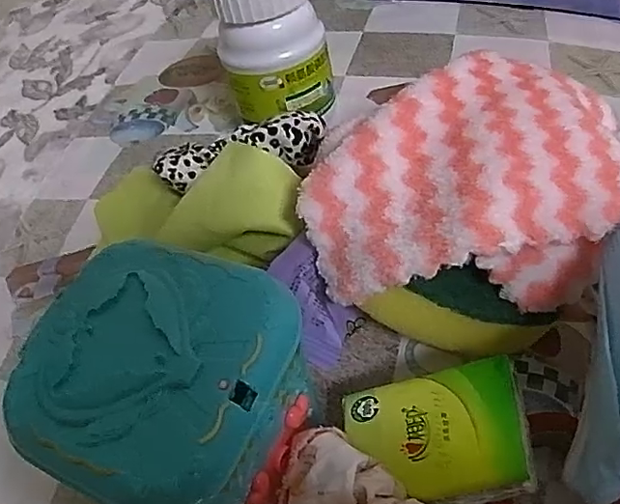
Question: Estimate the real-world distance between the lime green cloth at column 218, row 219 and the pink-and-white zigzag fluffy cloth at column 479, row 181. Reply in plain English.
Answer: Straight line: 10.9cm.

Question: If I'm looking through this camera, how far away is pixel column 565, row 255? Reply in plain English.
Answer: About 19.4cm.

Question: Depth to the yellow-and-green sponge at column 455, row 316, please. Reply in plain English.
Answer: About 20.4cm from the camera.

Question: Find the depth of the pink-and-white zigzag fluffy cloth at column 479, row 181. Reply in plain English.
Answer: It's roughly 19.5cm from the lens.

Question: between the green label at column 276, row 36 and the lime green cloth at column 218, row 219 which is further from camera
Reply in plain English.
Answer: It's the green label.

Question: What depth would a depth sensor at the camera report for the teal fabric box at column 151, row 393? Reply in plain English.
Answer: I'd say 15.0cm.

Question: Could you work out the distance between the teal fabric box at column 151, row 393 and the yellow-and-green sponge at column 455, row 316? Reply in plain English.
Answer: About 10.9cm.

